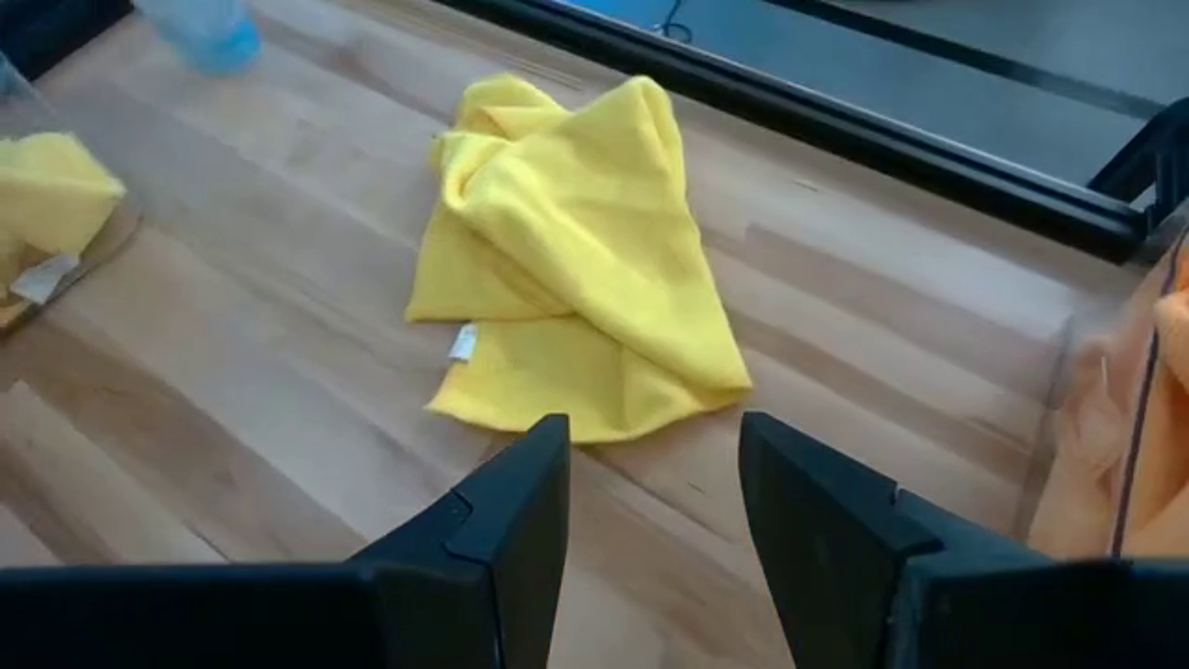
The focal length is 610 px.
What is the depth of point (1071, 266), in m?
0.317
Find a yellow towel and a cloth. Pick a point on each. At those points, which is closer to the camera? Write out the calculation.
Yellow towel: pixel (563, 261), depth ≈ 30.1 cm
Cloth: pixel (60, 192), depth ≈ 33.3 cm
Depths: 30.1 < 33.3
Answer: yellow towel
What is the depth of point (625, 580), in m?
0.264
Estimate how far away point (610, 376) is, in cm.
29.9
